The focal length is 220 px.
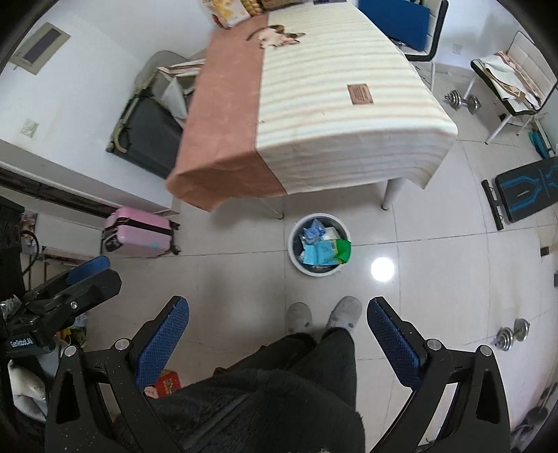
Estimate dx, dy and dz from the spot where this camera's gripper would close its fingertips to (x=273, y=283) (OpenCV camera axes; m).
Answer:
(-0.019, 0.196, 0.917)

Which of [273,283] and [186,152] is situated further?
[273,283]

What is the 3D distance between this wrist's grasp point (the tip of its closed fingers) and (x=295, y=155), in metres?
0.379

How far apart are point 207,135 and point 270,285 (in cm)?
76.9

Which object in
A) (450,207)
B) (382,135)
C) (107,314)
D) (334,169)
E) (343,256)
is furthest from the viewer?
(107,314)

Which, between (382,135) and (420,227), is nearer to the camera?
(382,135)

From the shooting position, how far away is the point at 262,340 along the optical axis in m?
1.013

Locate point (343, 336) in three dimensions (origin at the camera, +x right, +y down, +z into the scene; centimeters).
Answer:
(23.5, 35.1, 67.8)

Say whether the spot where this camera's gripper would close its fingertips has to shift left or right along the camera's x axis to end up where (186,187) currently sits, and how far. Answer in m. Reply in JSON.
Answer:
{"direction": "left", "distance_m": 0.252}

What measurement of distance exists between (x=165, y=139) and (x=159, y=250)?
0.672 meters

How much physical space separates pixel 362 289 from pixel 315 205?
0.459 metres

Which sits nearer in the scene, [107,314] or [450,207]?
[450,207]

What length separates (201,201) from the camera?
64.3 centimetres

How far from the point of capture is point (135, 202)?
1.102 meters

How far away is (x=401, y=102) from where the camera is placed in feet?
1.068

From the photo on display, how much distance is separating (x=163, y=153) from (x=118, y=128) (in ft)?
1.116

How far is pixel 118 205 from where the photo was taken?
1.089 metres

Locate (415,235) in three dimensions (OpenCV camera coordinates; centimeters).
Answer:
(64.3, -0.5, 85.3)

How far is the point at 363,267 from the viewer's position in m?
0.917

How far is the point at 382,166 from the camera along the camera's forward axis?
1.514 ft

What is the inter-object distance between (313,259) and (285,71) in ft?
2.035

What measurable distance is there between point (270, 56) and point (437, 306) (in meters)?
1.179

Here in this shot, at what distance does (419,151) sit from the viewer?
381 mm

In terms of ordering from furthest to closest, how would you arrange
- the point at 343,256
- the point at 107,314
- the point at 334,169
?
the point at 107,314, the point at 343,256, the point at 334,169

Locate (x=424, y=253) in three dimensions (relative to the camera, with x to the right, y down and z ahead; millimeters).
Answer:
(681, 80, 825)

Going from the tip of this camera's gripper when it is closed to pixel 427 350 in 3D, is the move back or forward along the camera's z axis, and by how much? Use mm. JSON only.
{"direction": "back", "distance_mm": 72}

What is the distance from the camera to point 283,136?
1.320ft
